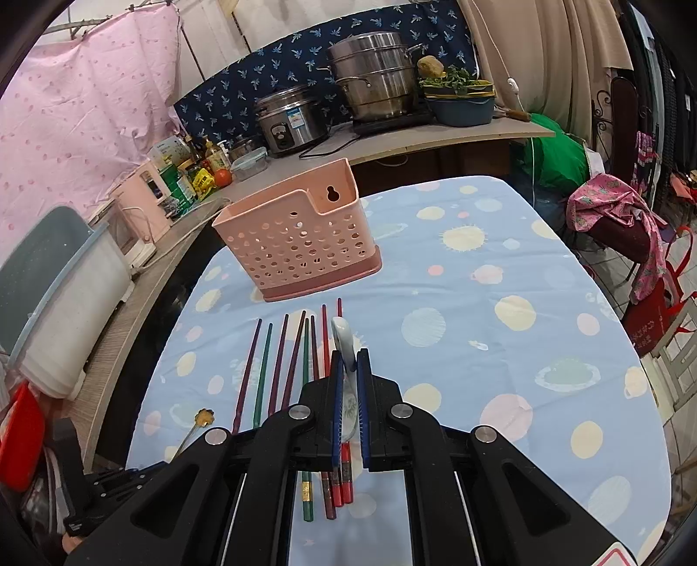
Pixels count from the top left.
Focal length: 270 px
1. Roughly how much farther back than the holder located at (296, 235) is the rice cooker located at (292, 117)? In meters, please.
0.493 metres
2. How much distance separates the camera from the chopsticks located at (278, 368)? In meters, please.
0.299 metres
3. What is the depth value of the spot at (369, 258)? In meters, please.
0.353 metres
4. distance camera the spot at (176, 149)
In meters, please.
0.979 metres
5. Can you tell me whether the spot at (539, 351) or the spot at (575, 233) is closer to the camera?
The spot at (539, 351)
